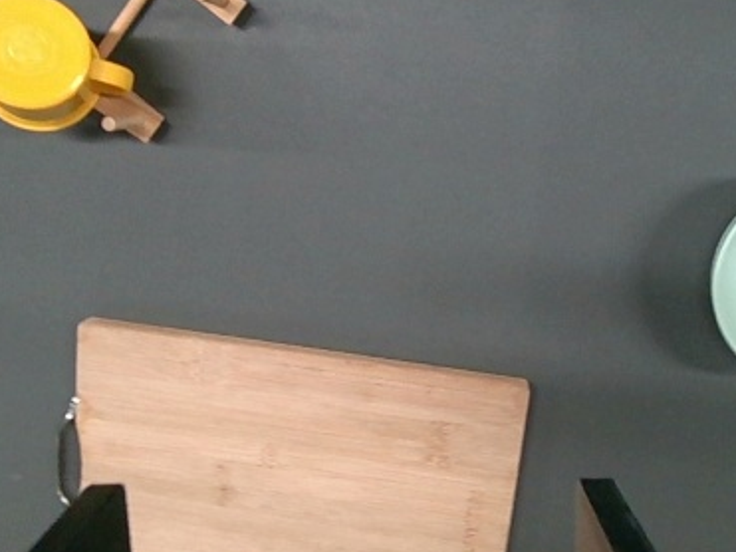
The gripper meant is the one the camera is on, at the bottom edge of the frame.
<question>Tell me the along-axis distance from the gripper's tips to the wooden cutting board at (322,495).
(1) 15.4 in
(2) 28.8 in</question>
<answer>1</answer>
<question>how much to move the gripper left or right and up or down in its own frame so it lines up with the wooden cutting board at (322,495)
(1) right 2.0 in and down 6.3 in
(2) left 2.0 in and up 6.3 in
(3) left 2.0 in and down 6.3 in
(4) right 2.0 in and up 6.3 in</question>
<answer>3</answer>
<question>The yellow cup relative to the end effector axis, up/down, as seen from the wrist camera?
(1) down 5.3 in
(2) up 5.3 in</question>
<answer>2</answer>
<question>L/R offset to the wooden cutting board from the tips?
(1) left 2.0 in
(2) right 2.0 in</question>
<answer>1</answer>
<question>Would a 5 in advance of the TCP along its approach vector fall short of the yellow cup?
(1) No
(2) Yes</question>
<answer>2</answer>
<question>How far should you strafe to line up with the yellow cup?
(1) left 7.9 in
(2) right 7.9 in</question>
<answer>1</answer>
